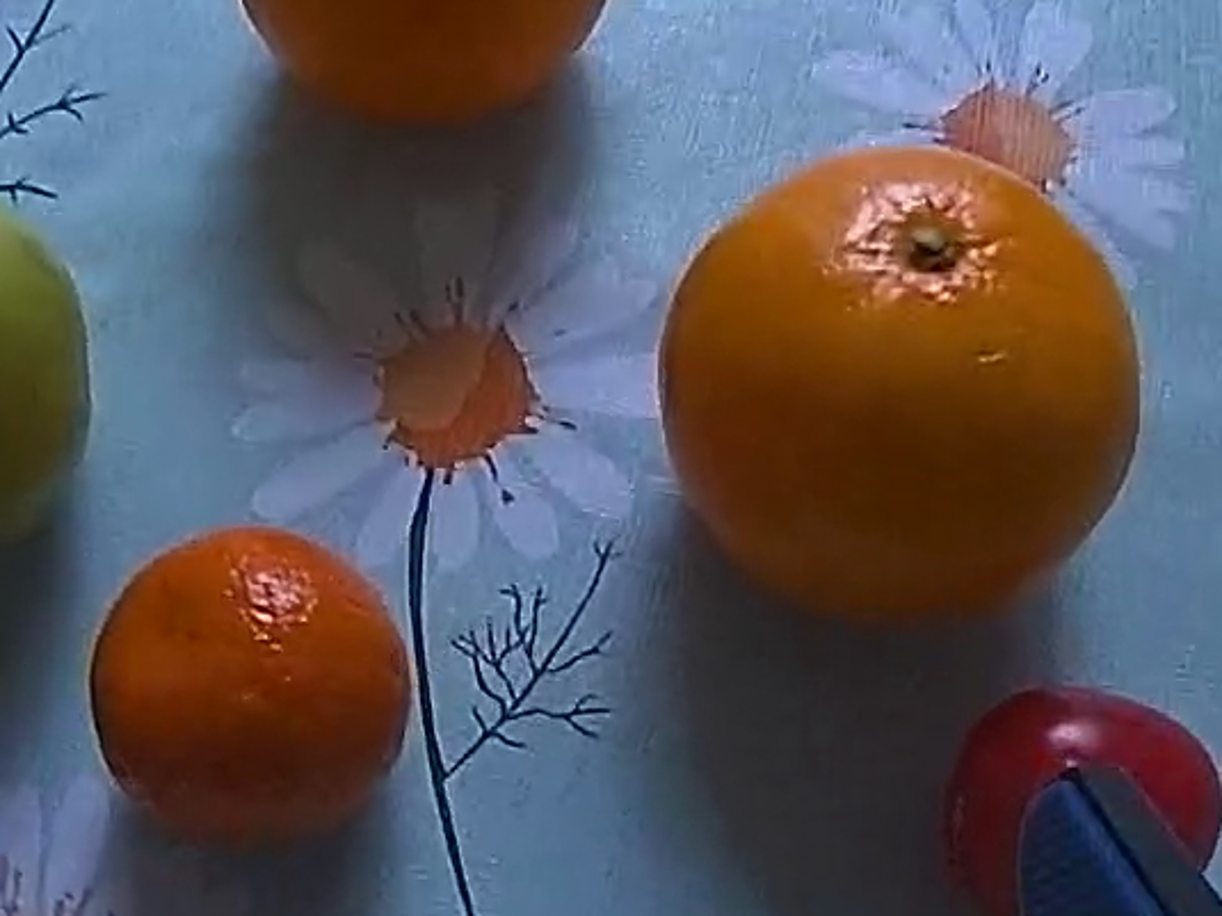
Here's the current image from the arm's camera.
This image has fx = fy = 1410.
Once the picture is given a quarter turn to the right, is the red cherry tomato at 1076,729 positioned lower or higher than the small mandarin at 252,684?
Lower.
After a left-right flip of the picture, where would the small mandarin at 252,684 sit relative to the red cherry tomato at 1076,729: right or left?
Right.
